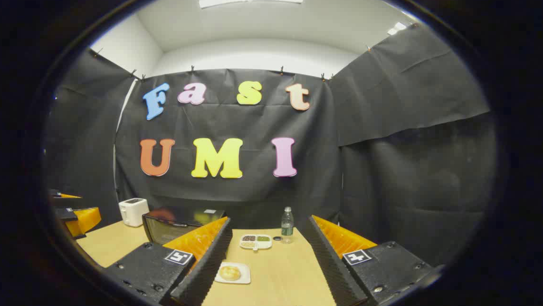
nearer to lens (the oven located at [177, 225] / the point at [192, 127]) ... oven located at [177, 225]
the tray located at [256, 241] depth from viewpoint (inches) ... 25
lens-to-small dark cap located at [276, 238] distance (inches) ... 27
